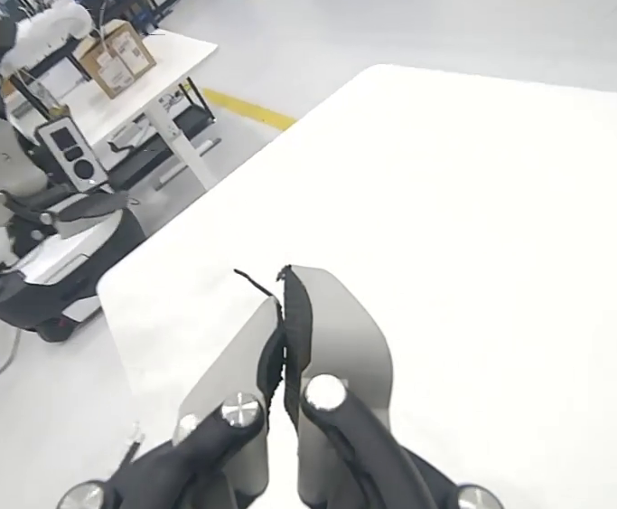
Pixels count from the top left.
3D distance between pixel (x=172, y=242) and pixel (x=98, y=504):
22.3 inches
farther one between pixel (x=209, y=352) and pixel (x=499, y=61):
Pixel (x=499, y=61)
camera proximity pixel (x=289, y=6) vs pixel (x=98, y=504):
Pixel (x=98, y=504)
camera range to pixel (x=172, y=242):
23.7 inches
pixel (x=276, y=183) depth (from camera):
23.3 inches
pixel (x=253, y=338) z-depth:
4.0 inches
pixel (x=209, y=352) to pixel (x=253, y=338) dist:
13.7 inches
dist pixel (x=276, y=183) to pixel (x=499, y=61):
57.5 inches
